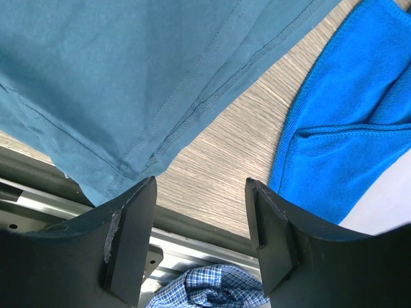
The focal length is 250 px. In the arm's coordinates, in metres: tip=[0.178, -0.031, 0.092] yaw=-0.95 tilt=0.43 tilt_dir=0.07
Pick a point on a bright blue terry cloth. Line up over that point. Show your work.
Bright blue terry cloth: at (347, 109)
Going straight down, the gripper lands at: (182, 132)
Error right in the image ≈ 0.157 m
Error up in the image ≈ 0.011 m
Image right, in the arm's axes = (cos(yaw), sin(yaw)) = (cos(-0.95), sin(-0.95)) = (0.582, -0.813)
Image up, in the arm's axes = (-sin(yaw), cos(yaw)) = (0.813, 0.582)
Move = error right * image right + error up * image up = 0.157 * (0.582, -0.813) + 0.011 * (0.813, 0.582) = (0.100, -0.121) m
New position = tip + move = (0.178, -0.031) + (0.100, -0.121) = (0.278, -0.152) m
Distance to move = sqrt(0.100^2 + (-0.121)^2) = 0.157 m
Lined up before moving (within 0.02 m)? 0.157 >= 0.02, so no
